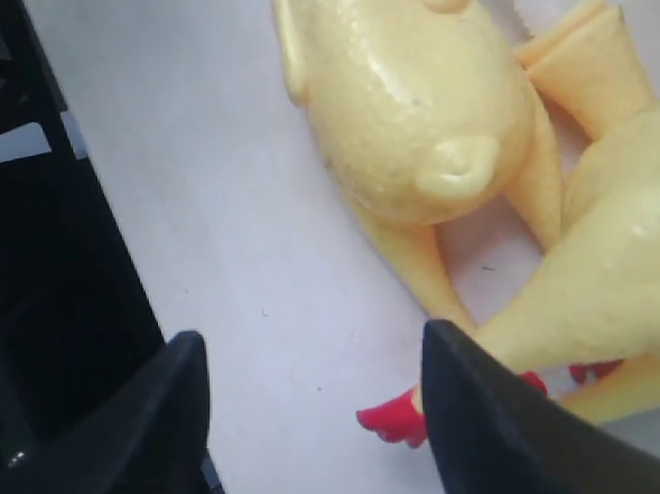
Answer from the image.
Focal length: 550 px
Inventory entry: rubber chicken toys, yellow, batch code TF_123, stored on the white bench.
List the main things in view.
yellow rubber chicken-like toys, pale surface, dark gripper fingers, black object at left
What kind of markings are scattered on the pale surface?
small dark specks
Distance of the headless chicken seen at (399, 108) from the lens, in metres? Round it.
~0.18 m.
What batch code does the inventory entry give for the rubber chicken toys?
TF_123
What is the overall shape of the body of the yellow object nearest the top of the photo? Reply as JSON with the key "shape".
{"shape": "rounded"}
